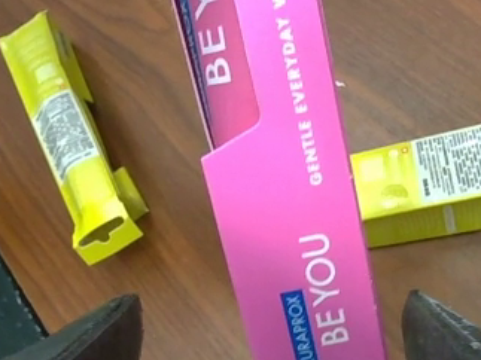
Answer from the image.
[request] Suppose a toy car drives from the yellow toothpaste seen at (103, 200) straight to the photo's left side. Does it have to cross the middle of the photo?
[reply] no
[request] Which half, top or bottom, does the yellow toothpaste seen at (103, 200) occupy after the frame is given a three-quarter turn clockwise?
[reply] bottom
